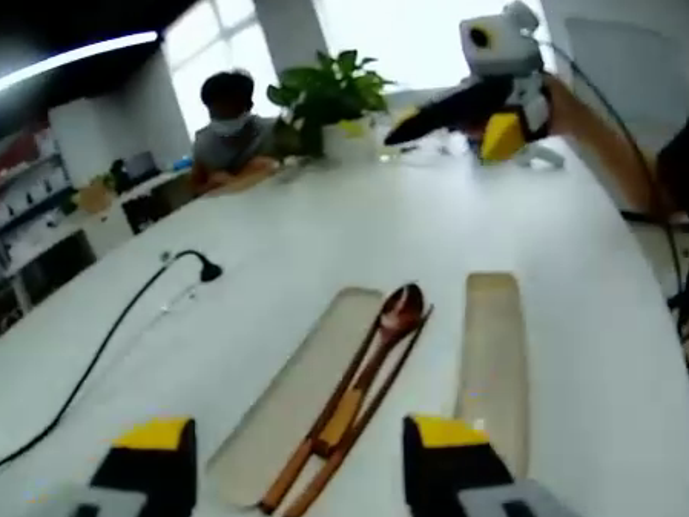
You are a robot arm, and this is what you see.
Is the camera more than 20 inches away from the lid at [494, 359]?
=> No
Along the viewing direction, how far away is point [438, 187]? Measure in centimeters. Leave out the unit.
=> 60.8
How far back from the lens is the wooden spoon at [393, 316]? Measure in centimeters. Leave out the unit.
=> 28.6
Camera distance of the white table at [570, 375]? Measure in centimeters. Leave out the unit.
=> 19.2
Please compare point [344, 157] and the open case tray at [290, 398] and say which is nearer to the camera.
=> open case tray at [290, 398]
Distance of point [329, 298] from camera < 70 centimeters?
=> Yes
